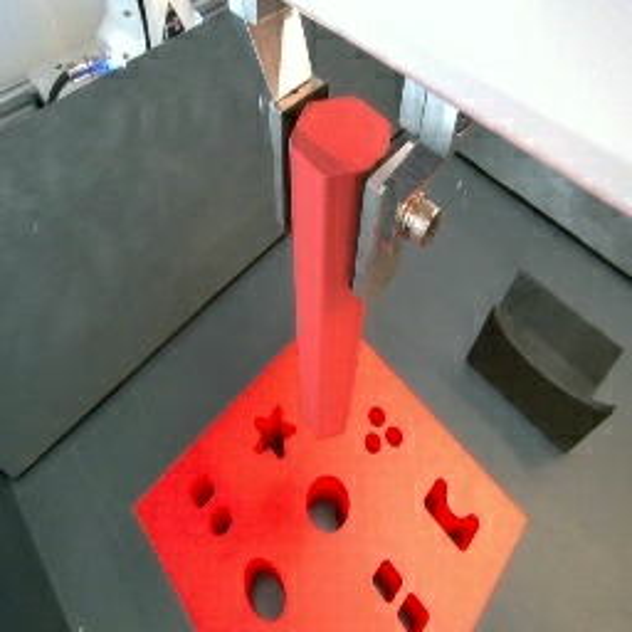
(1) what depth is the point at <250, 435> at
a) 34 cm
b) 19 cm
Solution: a
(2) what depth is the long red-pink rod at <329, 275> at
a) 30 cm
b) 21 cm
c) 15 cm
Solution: c
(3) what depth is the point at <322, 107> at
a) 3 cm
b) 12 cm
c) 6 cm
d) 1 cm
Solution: b
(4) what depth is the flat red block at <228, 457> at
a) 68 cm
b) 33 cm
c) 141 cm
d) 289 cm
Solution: b
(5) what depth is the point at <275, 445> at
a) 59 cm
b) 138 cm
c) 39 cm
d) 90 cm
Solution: c
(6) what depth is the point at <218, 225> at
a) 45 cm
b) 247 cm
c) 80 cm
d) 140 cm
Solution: a
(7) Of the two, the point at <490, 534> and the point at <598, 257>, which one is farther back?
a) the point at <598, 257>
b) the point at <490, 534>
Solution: a
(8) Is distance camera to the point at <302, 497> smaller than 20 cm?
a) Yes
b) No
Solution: b
